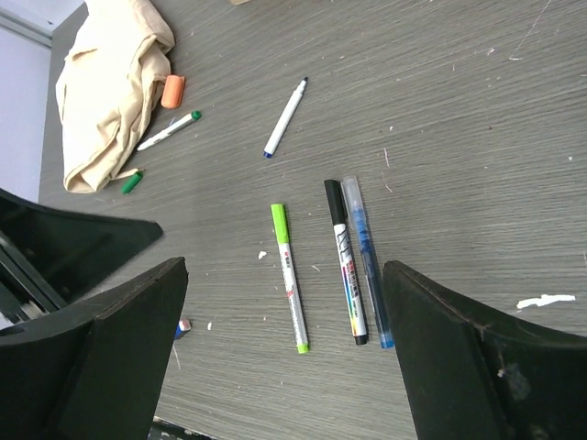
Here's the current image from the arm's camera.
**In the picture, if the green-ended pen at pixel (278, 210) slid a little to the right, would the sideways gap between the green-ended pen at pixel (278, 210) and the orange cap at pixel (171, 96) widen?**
yes

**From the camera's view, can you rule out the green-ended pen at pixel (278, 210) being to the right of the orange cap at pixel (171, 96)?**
no

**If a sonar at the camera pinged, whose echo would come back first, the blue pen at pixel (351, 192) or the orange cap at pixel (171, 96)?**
the blue pen

